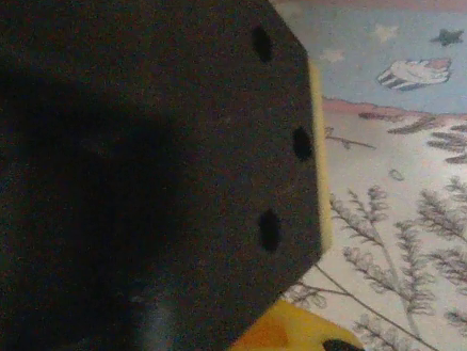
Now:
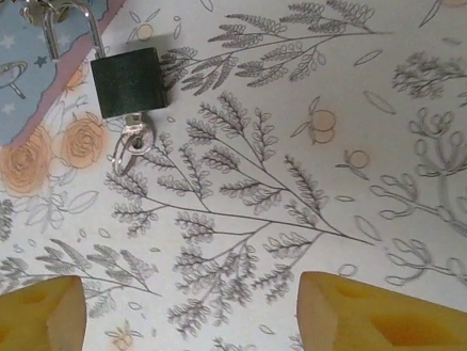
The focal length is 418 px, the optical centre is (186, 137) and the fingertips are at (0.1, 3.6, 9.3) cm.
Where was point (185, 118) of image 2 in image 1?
[421, 184]
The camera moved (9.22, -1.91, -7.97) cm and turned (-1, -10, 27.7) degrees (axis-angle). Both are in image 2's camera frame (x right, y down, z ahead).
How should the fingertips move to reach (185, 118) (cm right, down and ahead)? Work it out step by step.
Same point in image 1: (421, 184)
Lens distortion: small
With the camera's turn undone = (421, 184) rotated by (1, 10, -27.7) degrees = (518, 34)
Shift in x = 518 - 185 = 333 px
Pixels from centre = 518 - 186 = 332 px
Depth = (focal length * move right - pixels from centre * move ahead) / shift = (418 * 9.22 - 332 * (-7.97)) / 333 = (3853.96 - (-2646.04)) / 333 = 6500 / 333 = 19.5 cm
Right of the camera = (x - centre x) * depth / focal length = (185 - 186) * 19.5 / 418 = 0.0 cm
Down from the camera = (y - centre y) * depth / focal length = (118 - 137) * 19.5 / 418 = -0.9 cm
Offset = (right, down, depth) - fingertips = (0.0, -0.9, 19.5) - (0.1, 3.6, 9.3) = (-0.1, -4.5, 10.2) cm
Would the fingertips close on that exact spot? no
